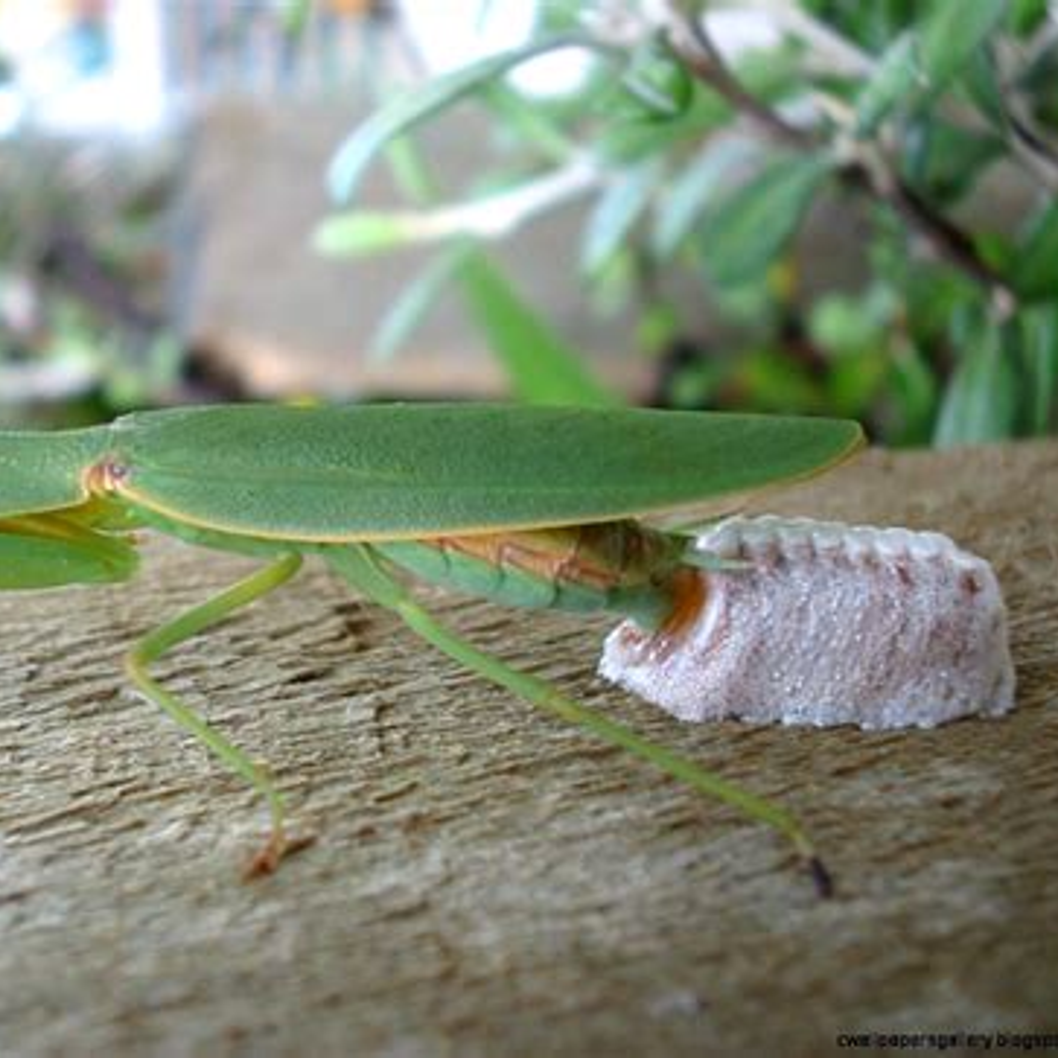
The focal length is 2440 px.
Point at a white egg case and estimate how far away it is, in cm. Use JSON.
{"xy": [826, 631], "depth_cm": 9.6}
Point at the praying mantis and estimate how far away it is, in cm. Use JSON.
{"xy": [324, 511], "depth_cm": 9.5}
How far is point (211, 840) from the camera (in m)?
0.088
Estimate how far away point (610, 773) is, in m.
0.092
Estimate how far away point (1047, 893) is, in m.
0.081
